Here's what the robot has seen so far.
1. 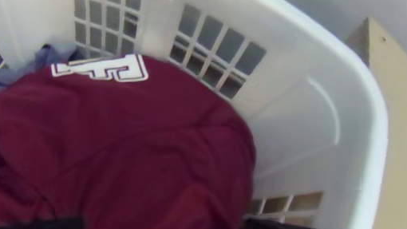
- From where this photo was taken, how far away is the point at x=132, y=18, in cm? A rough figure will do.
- From the viewpoint of this photo, the point at x=132, y=18 is 26 cm away.
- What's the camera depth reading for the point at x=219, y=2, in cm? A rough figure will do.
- The distance from the camera to the point at x=219, y=2 is 21 cm.
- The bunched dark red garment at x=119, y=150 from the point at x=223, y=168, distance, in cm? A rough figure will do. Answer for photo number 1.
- In the real scene, the bunched dark red garment at x=119, y=150 and the point at x=223, y=168 are separated by 9 cm, point to point.
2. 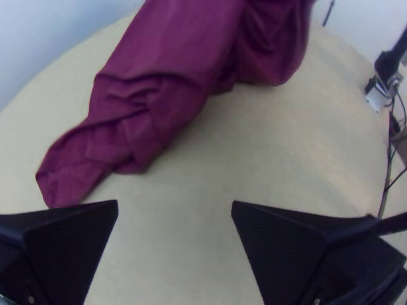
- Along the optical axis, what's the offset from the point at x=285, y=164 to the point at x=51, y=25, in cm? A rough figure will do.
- The depth gap between the point at x=285, y=164 and the farther point at x=51, y=25 is 7 cm.
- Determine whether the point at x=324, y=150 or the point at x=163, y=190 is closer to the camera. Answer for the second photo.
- Between the point at x=324, y=150 and the point at x=163, y=190, the one more in the foreground is the point at x=163, y=190.
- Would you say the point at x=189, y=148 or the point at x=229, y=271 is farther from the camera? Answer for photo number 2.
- Given the point at x=189, y=148 and the point at x=229, y=271, the farther one from the lens is the point at x=189, y=148.
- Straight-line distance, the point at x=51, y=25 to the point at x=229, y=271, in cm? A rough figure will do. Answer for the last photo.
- The distance separating the point at x=51, y=25 and the point at x=229, y=271 is roughly 70 cm.
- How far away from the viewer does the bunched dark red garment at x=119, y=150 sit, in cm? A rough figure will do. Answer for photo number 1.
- The bunched dark red garment at x=119, y=150 has a depth from the camera of 21 cm.
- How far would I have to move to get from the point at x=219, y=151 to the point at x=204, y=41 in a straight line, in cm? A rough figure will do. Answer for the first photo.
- Measured point to point, the point at x=219, y=151 and the point at x=204, y=41 are 10 cm apart.
